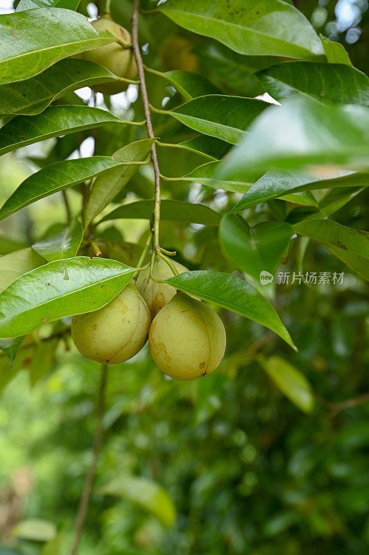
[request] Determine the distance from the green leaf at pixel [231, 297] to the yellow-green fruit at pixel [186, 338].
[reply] Approx. 5.2 cm
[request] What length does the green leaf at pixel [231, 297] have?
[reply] Approx. 9.0 cm
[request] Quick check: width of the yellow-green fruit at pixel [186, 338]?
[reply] Approx. 5.6 cm
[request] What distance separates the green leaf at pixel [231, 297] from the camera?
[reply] Approx. 51.0 cm
